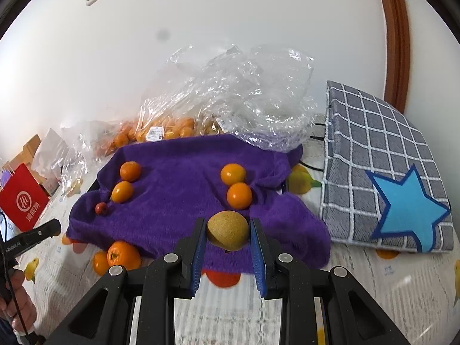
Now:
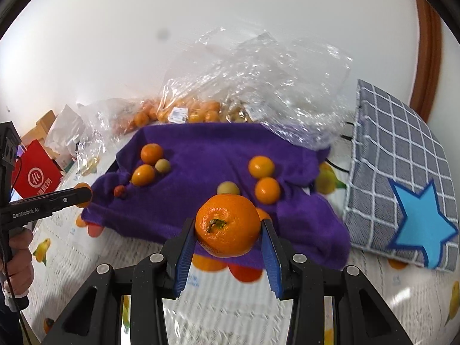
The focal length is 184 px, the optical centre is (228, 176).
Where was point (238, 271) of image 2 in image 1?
[215, 276]
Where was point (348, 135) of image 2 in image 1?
[321, 136]
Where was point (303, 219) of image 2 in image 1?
[274, 218]
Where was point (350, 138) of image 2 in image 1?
[323, 138]
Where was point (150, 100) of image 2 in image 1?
[129, 121]
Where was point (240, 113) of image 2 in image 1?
[212, 126]
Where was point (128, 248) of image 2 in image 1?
hidden
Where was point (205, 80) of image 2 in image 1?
[179, 98]
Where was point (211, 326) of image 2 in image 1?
[192, 334]
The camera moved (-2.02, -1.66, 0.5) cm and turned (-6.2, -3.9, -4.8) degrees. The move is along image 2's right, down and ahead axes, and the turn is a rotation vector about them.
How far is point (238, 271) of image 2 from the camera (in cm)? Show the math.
In image 1: (215, 276)
Lens distortion: too large to triangulate
Depth ≈ 18.0 cm
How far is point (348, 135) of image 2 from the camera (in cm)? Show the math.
In image 1: (321, 136)
Lens distortion: too large to triangulate
Depth ≈ 29.3 cm
